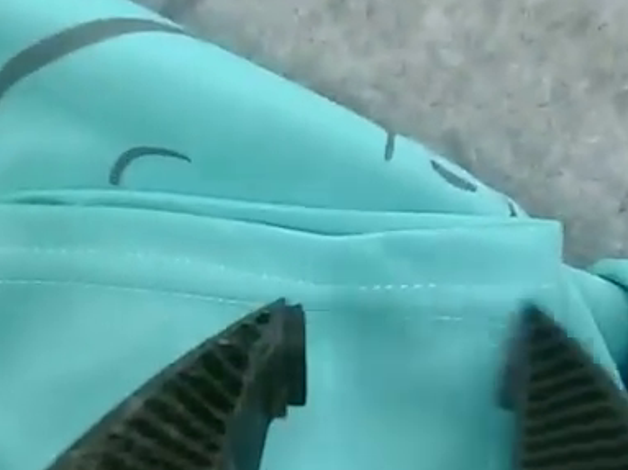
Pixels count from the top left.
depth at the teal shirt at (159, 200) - 5 inches.
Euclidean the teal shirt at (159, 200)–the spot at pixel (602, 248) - 3 inches.
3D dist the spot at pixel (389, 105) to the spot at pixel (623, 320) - 2 inches.
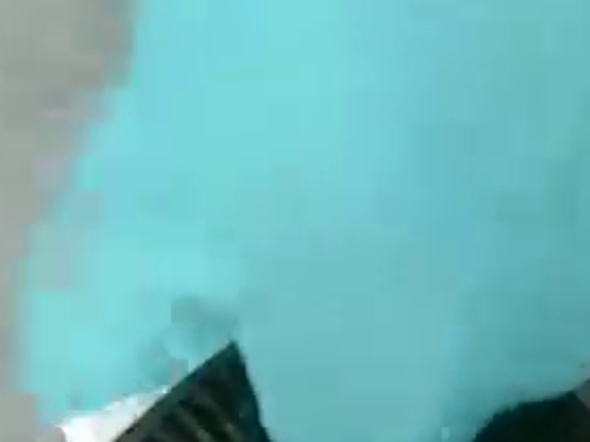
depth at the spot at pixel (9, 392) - 11 inches.
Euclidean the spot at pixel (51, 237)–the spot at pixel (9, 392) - 2 inches.
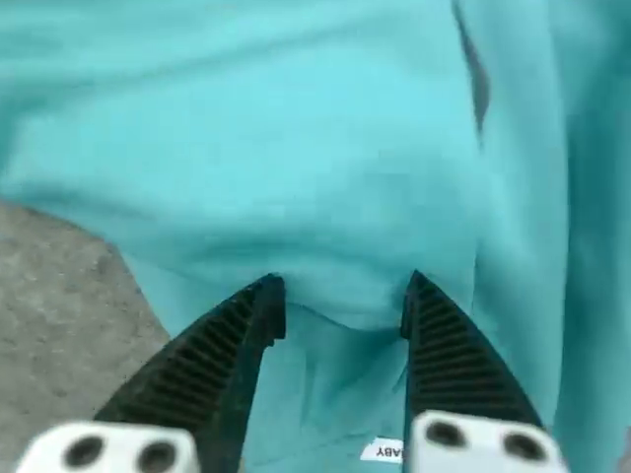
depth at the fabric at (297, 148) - 5 inches.
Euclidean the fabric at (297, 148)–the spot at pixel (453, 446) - 3 inches.
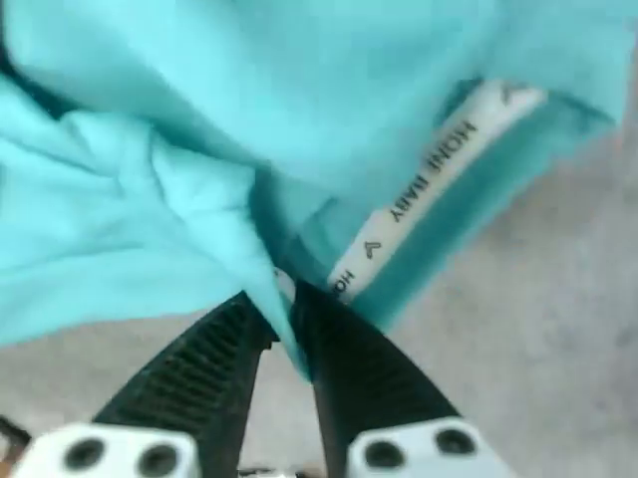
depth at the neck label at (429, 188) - 4 inches.
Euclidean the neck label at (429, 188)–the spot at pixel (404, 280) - 1 inch.
